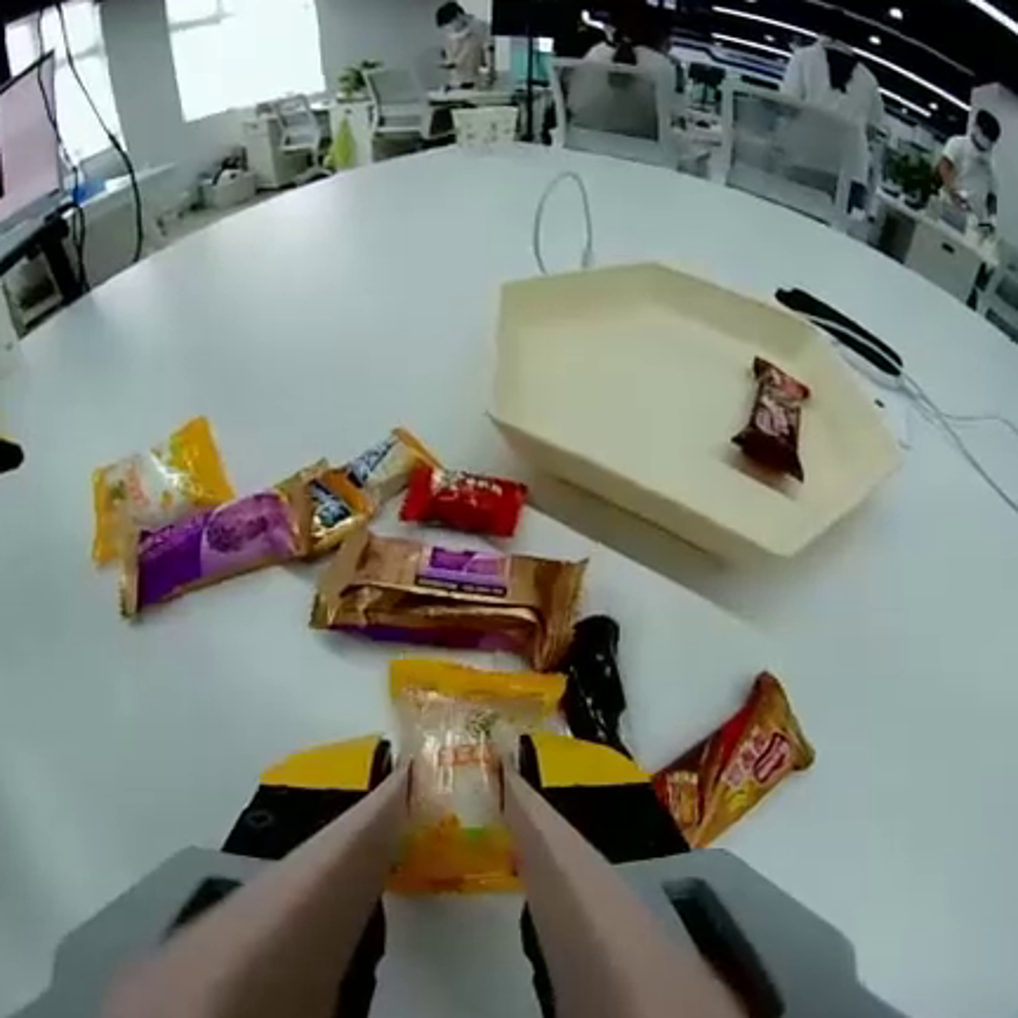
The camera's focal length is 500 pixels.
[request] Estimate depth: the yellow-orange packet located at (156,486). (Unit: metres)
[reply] Approximately 0.18 metres.
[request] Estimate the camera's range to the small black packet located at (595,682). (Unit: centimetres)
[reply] Approximately 13 centimetres.
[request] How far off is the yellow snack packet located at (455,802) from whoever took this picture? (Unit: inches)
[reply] Approximately 4 inches.
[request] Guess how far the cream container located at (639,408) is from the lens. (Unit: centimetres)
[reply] Approximately 22 centimetres.
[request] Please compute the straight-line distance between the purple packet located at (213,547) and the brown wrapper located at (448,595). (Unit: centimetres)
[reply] Approximately 9 centimetres.
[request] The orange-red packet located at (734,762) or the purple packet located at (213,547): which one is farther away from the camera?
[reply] The purple packet.
